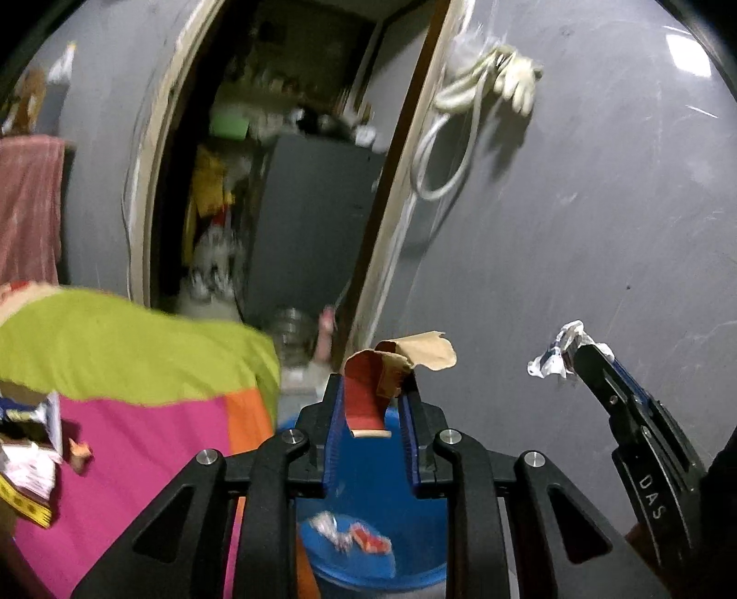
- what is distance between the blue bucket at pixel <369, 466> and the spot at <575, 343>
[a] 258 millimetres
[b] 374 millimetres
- [b]
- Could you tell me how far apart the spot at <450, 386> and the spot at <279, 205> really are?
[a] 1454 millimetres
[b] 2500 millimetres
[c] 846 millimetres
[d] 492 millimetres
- [c]
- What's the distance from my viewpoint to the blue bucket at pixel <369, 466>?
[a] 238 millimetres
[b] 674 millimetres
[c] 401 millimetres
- [c]
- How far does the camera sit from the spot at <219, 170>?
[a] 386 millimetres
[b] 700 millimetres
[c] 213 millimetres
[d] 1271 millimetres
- [d]
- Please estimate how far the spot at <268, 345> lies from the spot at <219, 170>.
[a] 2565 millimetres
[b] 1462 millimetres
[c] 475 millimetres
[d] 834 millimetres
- [b]
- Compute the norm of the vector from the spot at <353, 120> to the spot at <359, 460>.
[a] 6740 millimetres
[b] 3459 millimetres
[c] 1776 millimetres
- [c]
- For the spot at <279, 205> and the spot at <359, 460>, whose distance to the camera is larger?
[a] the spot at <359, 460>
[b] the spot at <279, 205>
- [b]
